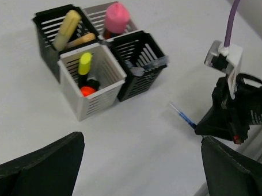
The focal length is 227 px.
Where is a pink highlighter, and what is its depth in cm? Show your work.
Pixel: (117, 17)
Opposite edges: (110, 32), (122, 5)
Size in the image = √((122 − 110)² + (32 − 5)²) = 30 px
Actual size ≈ 5.3 cm
Distance = focal length × actual size ÷ size in the image = 227 × 5.3 ÷ 30 = 40.1 cm
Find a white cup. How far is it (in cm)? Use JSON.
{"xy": [97, 102], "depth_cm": 38.8}
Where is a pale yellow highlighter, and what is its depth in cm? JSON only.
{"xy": [64, 29], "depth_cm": 39.8}
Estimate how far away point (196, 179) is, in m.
0.462
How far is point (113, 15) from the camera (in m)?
0.389
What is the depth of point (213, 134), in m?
0.417
